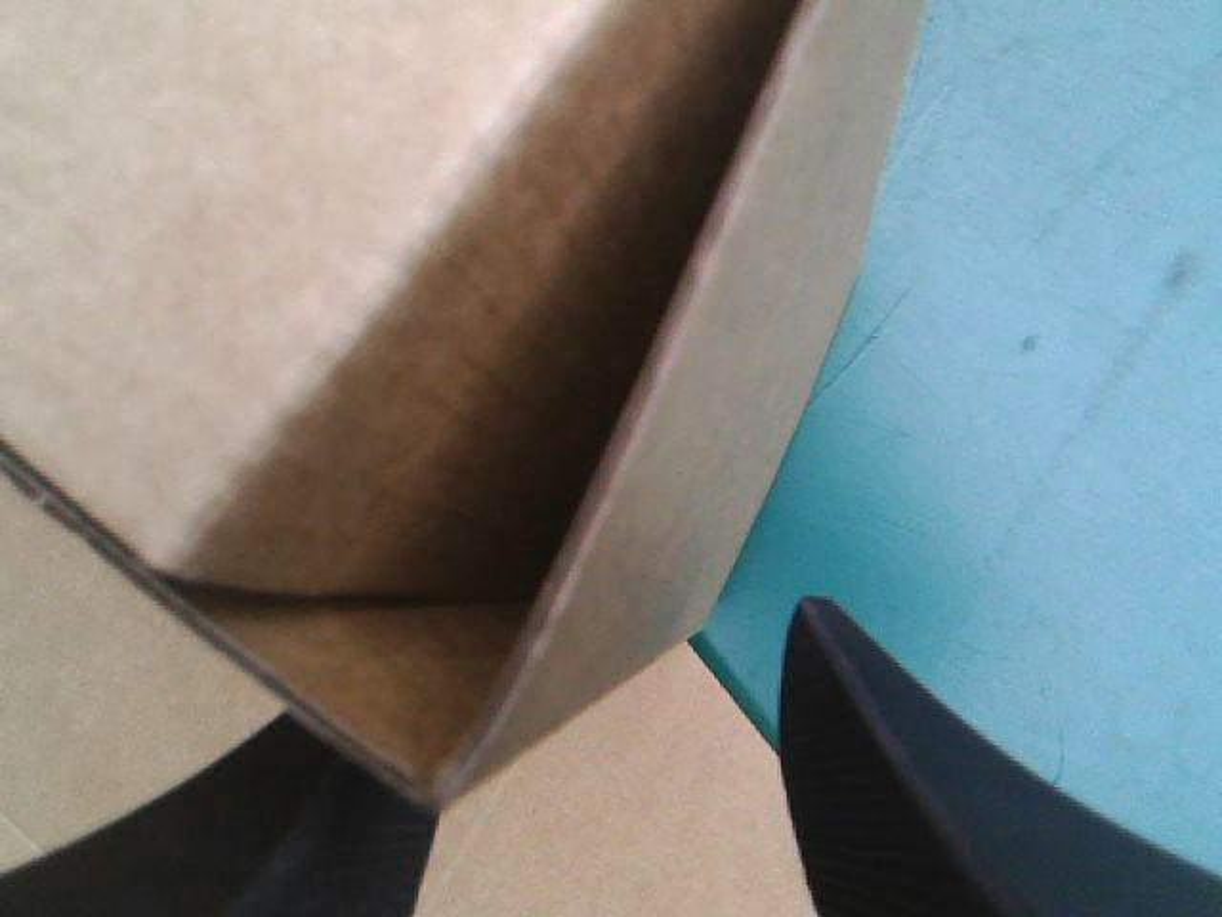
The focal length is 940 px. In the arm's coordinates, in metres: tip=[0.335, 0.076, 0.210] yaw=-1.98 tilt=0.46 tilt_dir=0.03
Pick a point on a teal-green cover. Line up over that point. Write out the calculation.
Teal-green cover: pixel (1032, 285)
Spot straight below the gripper: (713, 564)
Error right in the picture ~ 0.077 m
Error up in the picture ~ 0.073 m
Picture right, in the arm's axes = (cos(yaw), sin(yaw)) = (cos(-1.98), sin(-1.98)) = (-0.398, -0.917)
Picture up, in the arm's axes = (-sin(yaw), cos(yaw)) = (0.917, -0.398)
Move = error right * picture right + error up * picture up = 0.077 * (-0.398, -0.917) + 0.073 * (0.917, -0.398) = (0.036, -0.100) m
Target = tip + move = (0.335, 0.076) + (0.036, -0.100) = (0.371, -0.024) m
Distance to move = sqrt(0.036**2 + (-0.100)**2) = 0.106 m
Lined up to begin with (within 0.02 m)? 0.106 >= 0.02, so no
